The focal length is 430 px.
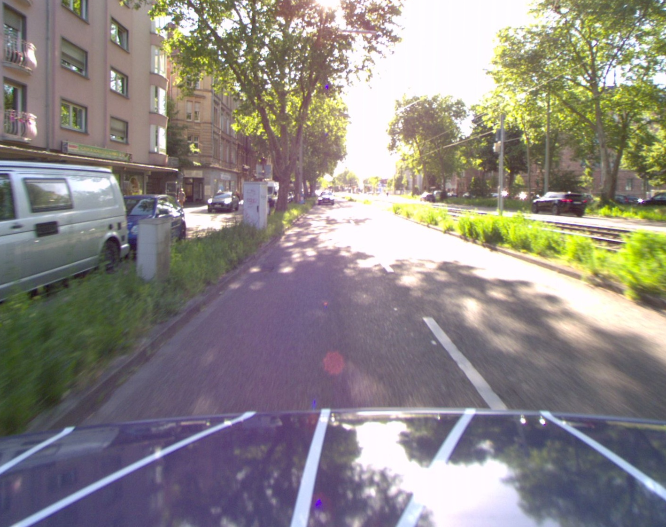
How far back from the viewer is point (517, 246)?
1006 cm

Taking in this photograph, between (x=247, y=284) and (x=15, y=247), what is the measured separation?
3949mm

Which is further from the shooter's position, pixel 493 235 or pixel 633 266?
pixel 493 235

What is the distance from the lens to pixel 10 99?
16.8m

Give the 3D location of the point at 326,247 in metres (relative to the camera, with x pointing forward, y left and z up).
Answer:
(12.69, 0.21, 0.50)

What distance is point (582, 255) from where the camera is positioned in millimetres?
8039

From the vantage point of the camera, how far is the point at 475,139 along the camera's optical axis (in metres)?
61.9

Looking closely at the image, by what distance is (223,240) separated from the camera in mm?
10965

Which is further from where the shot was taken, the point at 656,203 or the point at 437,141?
the point at 437,141

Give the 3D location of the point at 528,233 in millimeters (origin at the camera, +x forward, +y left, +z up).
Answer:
(10190, -4605, 752)

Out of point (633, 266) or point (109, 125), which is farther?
point (109, 125)

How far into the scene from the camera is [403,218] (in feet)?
75.6

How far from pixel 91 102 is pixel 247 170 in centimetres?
4150

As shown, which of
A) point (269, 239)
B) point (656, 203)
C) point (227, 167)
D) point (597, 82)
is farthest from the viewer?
point (227, 167)

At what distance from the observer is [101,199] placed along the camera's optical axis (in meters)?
7.34

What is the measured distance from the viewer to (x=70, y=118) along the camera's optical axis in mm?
19367

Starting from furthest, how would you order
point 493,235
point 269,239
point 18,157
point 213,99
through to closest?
1. point 213,99
2. point 18,157
3. point 269,239
4. point 493,235

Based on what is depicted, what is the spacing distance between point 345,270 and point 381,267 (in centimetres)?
79

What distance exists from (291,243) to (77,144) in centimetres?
1342

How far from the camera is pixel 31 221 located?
220 inches

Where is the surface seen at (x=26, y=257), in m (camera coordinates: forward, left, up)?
(5.44, 3.91, 0.09)

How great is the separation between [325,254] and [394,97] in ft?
234

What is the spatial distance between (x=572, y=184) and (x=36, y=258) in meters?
46.7
